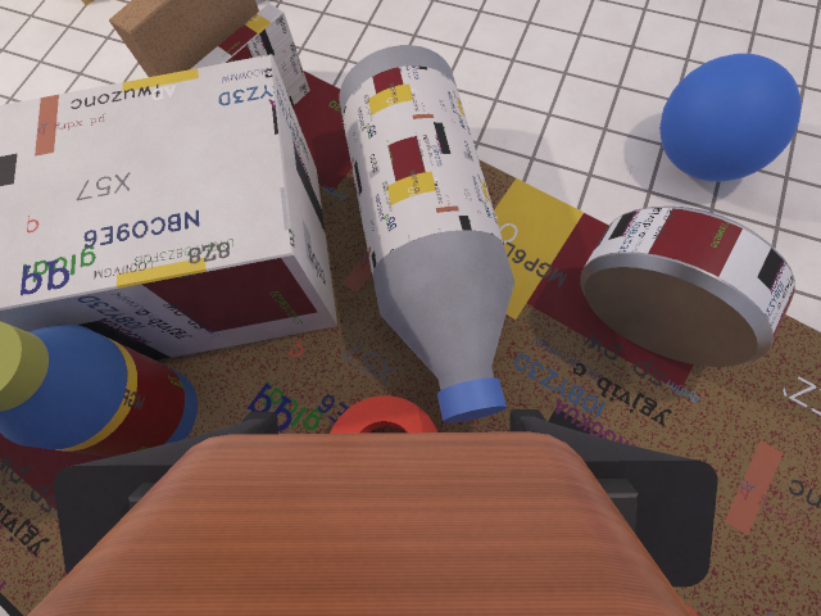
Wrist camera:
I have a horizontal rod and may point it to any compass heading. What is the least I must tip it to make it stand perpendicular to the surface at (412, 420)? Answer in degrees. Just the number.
90
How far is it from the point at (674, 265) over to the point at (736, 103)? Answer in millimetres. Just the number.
114
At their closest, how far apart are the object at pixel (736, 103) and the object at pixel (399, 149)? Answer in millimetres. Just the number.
108
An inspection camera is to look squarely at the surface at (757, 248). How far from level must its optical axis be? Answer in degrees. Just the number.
74
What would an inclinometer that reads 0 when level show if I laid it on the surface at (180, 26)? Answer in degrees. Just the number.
90
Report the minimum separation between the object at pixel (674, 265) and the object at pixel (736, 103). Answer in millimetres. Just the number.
64
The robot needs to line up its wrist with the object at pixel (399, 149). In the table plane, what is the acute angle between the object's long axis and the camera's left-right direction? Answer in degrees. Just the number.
79
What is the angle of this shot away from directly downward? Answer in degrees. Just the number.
21
